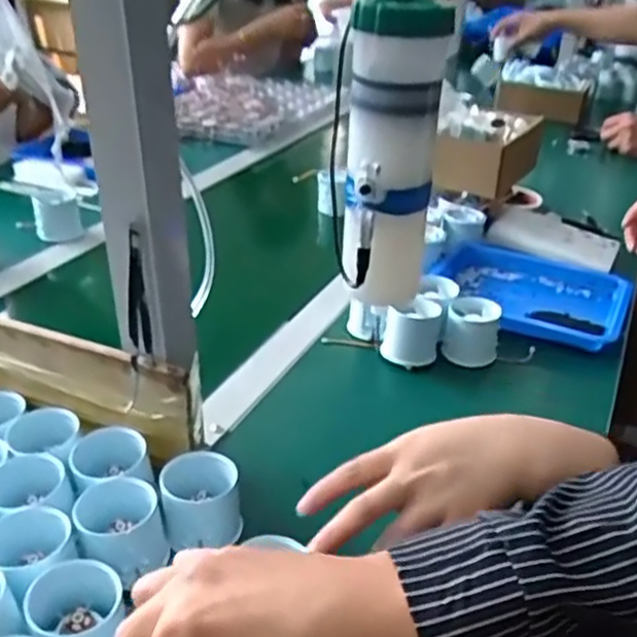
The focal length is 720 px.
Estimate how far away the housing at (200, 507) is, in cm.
50.5
